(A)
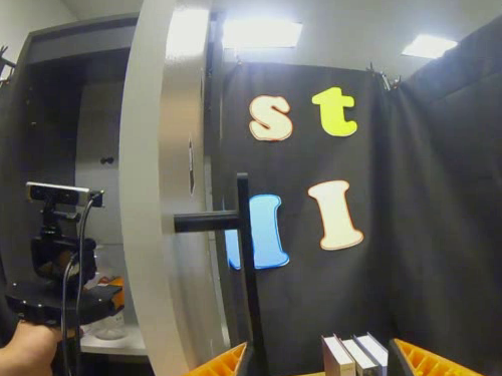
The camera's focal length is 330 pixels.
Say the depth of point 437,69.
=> 0.775 metres.
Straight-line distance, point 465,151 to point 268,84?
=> 0.649 metres.
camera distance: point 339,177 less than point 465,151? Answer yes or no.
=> No.
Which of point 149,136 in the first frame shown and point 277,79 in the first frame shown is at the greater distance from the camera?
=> Point 277,79 in the first frame shown.
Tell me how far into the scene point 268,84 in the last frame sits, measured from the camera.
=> 1.005 metres.
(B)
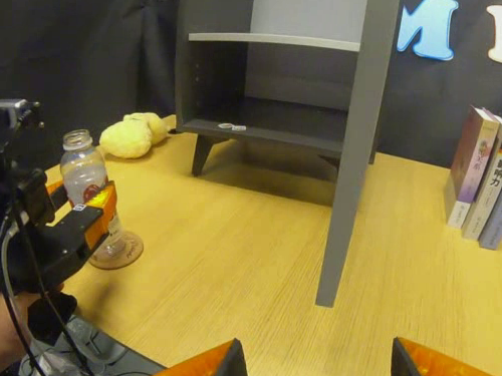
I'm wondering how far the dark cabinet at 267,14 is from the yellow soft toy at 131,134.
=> 0.416 metres.
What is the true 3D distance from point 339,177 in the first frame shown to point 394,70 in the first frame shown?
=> 0.561 metres.
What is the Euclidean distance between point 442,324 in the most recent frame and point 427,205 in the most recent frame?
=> 0.315 metres.
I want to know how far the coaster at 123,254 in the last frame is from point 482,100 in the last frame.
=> 0.898 metres.
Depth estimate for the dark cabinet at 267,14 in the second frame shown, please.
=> 0.616 metres.
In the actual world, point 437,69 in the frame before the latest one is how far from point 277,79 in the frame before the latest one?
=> 0.511 metres.
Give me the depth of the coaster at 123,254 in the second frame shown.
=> 0.428 metres.
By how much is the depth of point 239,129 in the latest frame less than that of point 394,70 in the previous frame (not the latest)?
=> 0.506 metres.
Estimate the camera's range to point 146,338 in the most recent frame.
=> 0.313 metres.
